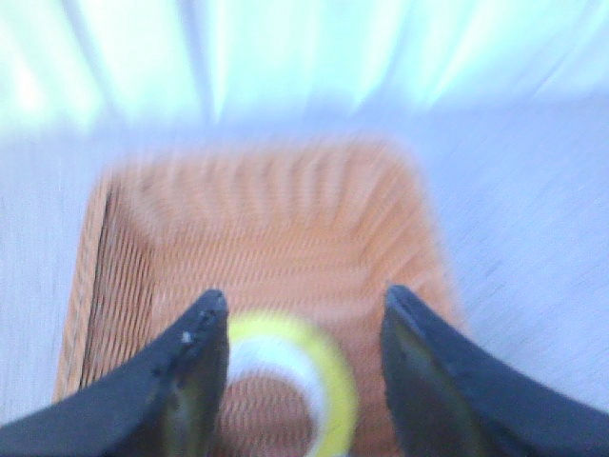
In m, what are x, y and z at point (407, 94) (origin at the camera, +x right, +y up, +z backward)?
(0.107, 0.120, -0.492)

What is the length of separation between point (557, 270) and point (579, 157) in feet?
0.46

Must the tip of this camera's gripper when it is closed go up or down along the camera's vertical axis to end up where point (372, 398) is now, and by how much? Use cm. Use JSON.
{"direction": "down", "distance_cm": 9.7}

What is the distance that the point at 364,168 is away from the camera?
1.220 feet

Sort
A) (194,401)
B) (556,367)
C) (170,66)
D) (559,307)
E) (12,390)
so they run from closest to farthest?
(194,401)
(12,390)
(556,367)
(559,307)
(170,66)

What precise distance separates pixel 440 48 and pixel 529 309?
0.25 m

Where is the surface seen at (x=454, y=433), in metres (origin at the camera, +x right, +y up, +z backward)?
(0.024, -0.036, -0.076)

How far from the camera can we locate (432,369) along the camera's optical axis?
3.40 inches

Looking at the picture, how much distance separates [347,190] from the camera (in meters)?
0.39

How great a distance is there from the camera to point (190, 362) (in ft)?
0.24

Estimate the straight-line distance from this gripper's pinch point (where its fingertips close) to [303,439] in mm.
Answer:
225

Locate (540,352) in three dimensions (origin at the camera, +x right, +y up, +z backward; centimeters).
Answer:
(17.7, -10.7, -35.6)

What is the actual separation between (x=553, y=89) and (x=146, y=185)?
16.59 inches

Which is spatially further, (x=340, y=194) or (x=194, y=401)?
(x=340, y=194)

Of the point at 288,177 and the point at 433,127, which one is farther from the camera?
the point at 433,127

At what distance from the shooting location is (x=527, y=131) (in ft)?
1.59

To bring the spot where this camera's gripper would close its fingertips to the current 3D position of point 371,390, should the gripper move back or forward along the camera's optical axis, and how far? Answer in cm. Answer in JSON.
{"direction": "forward", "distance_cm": 21.1}

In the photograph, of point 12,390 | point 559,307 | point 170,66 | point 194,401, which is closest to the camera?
point 194,401

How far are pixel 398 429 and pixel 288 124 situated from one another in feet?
1.32

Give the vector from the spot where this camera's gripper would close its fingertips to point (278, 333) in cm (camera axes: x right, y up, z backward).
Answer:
(-1.6, -4.4, -17.5)

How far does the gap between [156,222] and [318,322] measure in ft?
0.50

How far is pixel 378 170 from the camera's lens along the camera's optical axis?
37.0 centimetres

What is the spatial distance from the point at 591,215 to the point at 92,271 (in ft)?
1.37

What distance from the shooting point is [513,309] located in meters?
0.38

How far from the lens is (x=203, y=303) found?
94mm

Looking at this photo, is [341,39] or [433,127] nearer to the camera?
[341,39]

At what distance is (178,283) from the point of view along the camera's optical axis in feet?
1.20
